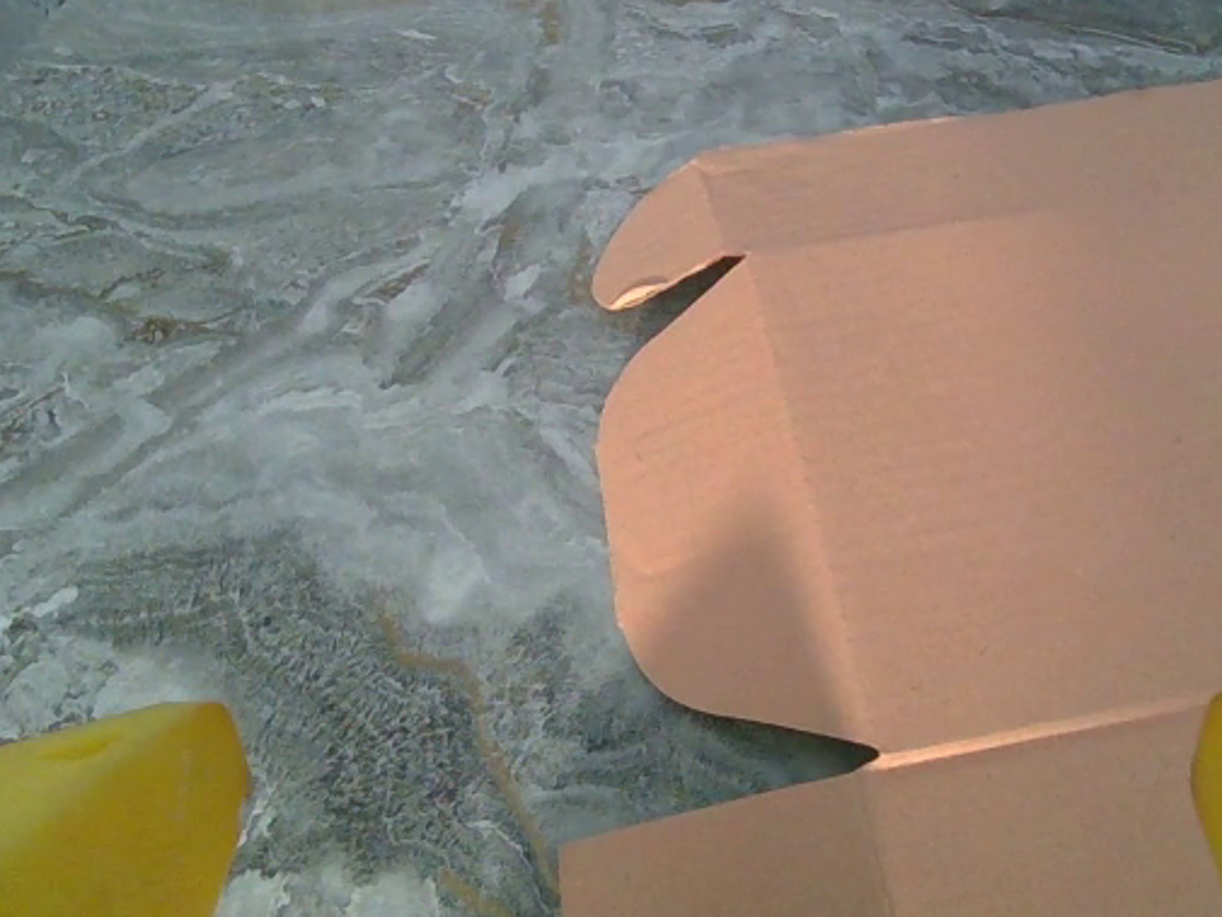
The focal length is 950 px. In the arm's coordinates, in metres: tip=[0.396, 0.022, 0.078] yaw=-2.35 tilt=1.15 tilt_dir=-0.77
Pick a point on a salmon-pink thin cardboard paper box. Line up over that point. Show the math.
Salmon-pink thin cardboard paper box: at (1051, 431)
Spot straight below the gripper: (719, 881)
Offset right in the image ≈ 0.059 m
Offset up in the image ≈ 0.070 m
Image right, in the arm's axes = (cos(yaw), sin(yaw)) = (cos(-2.35), sin(-2.35)) = (-0.703, -0.711)
Image up, in the arm's axes = (-sin(yaw), cos(yaw)) = (0.711, -0.703)
Move = offset right × image right + offset up × image up = 0.059 × (-0.703, -0.711) + 0.070 × (0.711, -0.703) = (0.008, -0.091) m
Target = tip + move = (0.396, 0.022) + (0.008, -0.091) = (0.404, -0.069) m
Distance to move = √(0.008² + (-0.091)²) = 0.091 m
Lined up before moving (within 0.02 m)? 0.091 ≥ 0.02, so no
